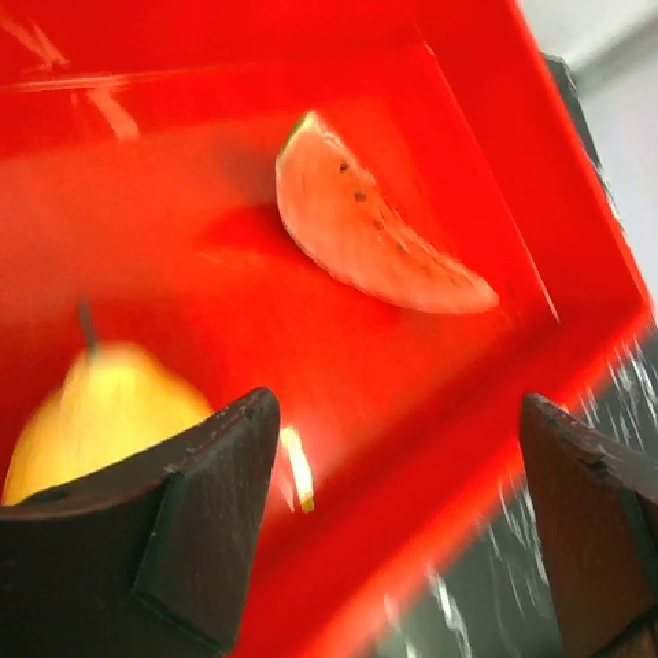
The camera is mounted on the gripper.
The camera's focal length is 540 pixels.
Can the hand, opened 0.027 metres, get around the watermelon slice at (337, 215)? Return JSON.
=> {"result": false}
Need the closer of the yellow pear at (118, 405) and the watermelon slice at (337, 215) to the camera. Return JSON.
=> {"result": "yellow pear"}
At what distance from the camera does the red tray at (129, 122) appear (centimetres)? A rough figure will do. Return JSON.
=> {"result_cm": 27}
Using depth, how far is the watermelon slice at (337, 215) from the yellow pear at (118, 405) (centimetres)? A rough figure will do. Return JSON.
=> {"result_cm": 14}
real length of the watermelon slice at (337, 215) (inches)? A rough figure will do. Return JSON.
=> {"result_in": 5}
